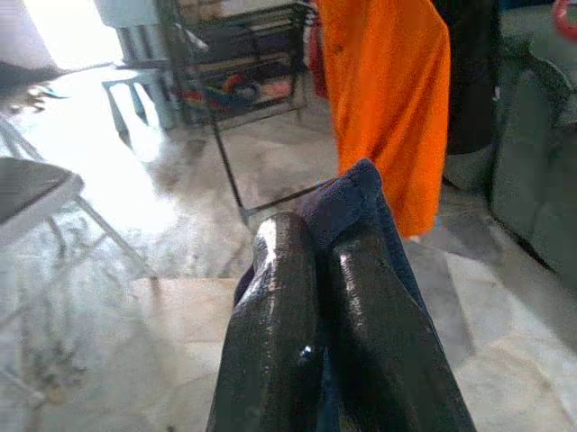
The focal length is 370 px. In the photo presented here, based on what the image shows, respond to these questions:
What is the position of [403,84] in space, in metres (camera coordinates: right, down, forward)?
(0.208, -0.245, 0.676)

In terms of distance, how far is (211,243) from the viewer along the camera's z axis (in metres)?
1.094

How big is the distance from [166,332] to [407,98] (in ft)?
2.466

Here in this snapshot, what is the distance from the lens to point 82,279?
1027 mm

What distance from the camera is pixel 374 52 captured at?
67.1 cm

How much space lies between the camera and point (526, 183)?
890 millimetres

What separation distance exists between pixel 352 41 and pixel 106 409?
0.913m

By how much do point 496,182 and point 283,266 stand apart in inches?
43.12

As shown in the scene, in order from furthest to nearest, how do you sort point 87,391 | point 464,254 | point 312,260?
point 464,254 > point 87,391 > point 312,260

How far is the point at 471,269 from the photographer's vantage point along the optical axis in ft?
3.161

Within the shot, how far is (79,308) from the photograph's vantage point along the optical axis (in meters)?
0.953

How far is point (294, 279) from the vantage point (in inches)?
2.56

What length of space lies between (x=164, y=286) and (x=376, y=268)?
1.002 meters

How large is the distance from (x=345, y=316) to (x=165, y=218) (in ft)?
3.994

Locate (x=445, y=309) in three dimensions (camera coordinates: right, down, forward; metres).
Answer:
(0.374, 0.227, 0.882)

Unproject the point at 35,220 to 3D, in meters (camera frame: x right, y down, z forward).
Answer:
(-0.499, 0.008, 0.707)

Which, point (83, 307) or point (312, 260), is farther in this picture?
point (83, 307)

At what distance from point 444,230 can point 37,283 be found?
118.3cm

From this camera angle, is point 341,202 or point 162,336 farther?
point 162,336

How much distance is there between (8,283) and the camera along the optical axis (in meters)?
1.038

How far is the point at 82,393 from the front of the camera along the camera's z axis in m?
0.799

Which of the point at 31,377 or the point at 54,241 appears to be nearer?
the point at 31,377

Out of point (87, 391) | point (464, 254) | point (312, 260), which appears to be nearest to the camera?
point (312, 260)
